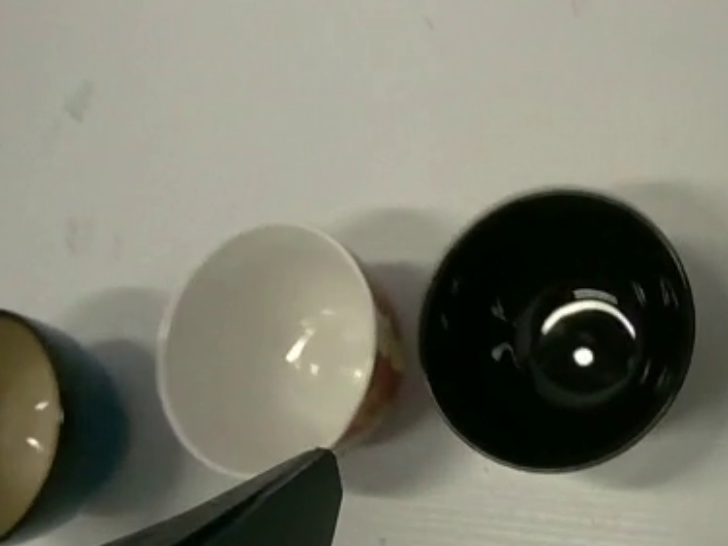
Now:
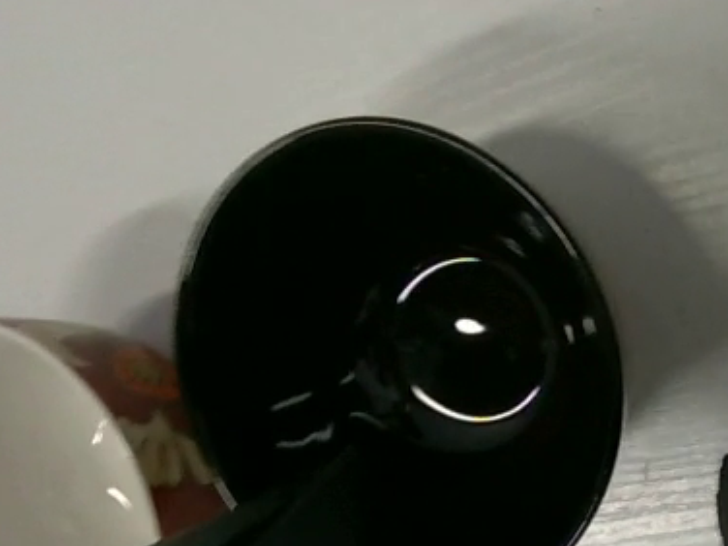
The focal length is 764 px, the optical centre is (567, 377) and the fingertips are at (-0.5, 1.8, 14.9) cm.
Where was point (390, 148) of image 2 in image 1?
[596, 212]
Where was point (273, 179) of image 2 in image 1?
[522, 209]
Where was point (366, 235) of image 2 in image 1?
[559, 258]
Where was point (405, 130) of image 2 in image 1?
[616, 205]
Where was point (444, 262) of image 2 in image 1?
[587, 298]
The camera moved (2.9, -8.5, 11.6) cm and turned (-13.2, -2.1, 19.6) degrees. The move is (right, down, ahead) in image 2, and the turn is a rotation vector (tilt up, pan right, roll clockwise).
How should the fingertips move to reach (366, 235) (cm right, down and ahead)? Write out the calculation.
Same point in image 1: (559, 258)
Lens distortion: small
With the camera's turn undone = (559, 258) rotated by (13.2, 2.1, -19.6) degrees = (514, 77)
Parallax in y = 77 - 235 = -158 px
Pixels from centre = 77 - 377 = -300 px
Depth = (focal length · move down - pixels from centre · move ahead) / parallax = (764 · (-8.5) - (-300) · 11.6) / (-158) = (-6494 - (-3480)) / (-158) = -3014 / (-158) = 19.1 cm
Right of the camera = (x - centre x) · depth / focal length = (366 - 567) · 19.1 / 764 = -5.0 cm
Down from the camera = (y - centre y) · depth / focal length = (235 - 377) · 19.1 / 764 = -3.6 cm
From the fingertips = (right, down, depth) - fingertips = (-5.0, -3.6, 19.1) - (-0.5, 1.8, 14.9) = (-4.5, -5.4, 4.2) cm
Between the fingers? no
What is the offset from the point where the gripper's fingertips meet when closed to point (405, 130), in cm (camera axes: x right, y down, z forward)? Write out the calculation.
Same point in image 1: (616, 205)
Lens distortion: small
With the camera's turn undone = (616, 205) rotated by (13.2, 2.1, -19.6) degrees = (552, -3)
Parallax in x = 552 - 405 = 147 px
Pixels from centre = 552 - 567 = -15 px
Depth = (focal length · move right - pixels from centre · move ahead) / parallax = (764 · 2.9 - (-15) · 11.6) / 147 = (2215.6 - (-174)) / 147 = 2389.6 / 147 = 16.3 cm
Right of the camera = (x - centre x) · depth / focal length = (405 - 567) · 16.3 / 764 = -3.5 cm
Down from the camera = (y - centre y) · depth / focal length = (130 - 377) · 16.3 / 764 = -5.3 cm
From the fingertips = (right, down, depth) - fingertips = (-3.5, -5.3, 16.3) - (-0.5, 1.8, 14.9) = (-3.0, -7.1, 1.4) cm
Between the fingers? no
